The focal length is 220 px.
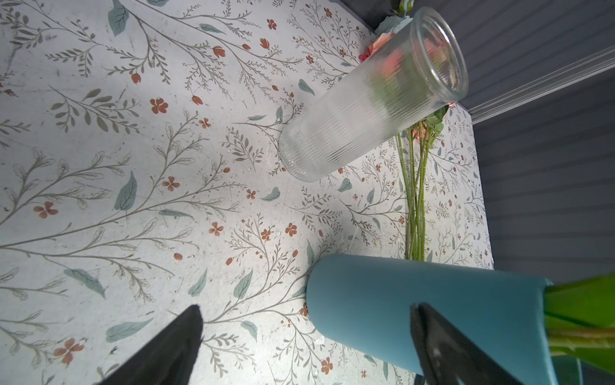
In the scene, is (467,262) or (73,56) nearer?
(73,56)

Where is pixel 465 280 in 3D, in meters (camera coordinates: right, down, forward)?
(0.114, 0.059, 0.155)

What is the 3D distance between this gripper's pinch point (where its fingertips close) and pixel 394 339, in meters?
0.12

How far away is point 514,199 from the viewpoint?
0.64 m

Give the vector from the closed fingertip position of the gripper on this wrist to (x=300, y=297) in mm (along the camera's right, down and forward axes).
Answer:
(-9, 74, 181)

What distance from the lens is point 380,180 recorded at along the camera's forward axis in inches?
15.94

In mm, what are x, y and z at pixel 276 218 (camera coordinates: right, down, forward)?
(-40, 30, 277)

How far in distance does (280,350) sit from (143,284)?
0.16 m

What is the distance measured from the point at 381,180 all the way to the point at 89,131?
15.72 inches

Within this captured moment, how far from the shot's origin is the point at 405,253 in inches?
15.94

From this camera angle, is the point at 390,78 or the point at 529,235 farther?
the point at 529,235

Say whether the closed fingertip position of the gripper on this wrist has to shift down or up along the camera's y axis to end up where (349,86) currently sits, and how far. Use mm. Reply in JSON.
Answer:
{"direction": "up", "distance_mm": 143}

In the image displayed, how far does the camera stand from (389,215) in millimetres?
401

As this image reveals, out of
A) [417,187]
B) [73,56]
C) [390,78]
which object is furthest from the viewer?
[417,187]

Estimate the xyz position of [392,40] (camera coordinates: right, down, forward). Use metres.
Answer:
(0.066, -0.110, 0.167)

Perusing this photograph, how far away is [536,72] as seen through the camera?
23.83 inches

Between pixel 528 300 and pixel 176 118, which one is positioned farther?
pixel 176 118

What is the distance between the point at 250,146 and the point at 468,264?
577 mm

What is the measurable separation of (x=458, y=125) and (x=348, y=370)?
684mm

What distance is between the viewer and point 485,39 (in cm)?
53.1

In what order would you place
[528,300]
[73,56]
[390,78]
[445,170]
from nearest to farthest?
[528,300]
[390,78]
[73,56]
[445,170]

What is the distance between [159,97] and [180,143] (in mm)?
50

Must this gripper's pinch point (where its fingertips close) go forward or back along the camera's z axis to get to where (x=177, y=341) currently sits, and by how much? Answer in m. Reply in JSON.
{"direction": "back", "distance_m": 0.018}

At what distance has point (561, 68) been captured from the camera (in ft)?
1.93

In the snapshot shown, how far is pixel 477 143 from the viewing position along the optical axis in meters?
0.76

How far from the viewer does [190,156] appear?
23.5 centimetres

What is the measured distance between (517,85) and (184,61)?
894 millimetres
